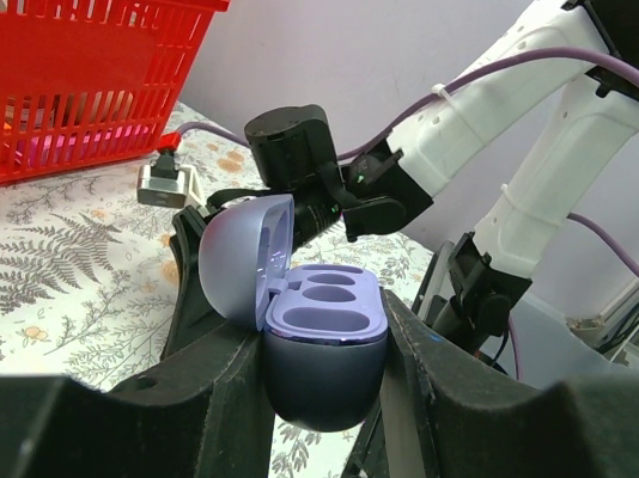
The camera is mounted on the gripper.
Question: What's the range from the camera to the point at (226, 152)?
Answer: Approximately 772 mm.

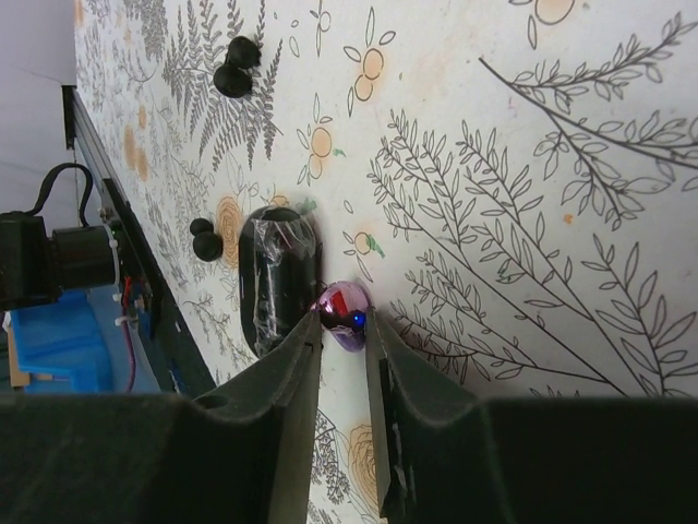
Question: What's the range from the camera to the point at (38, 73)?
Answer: Approximately 562 mm.

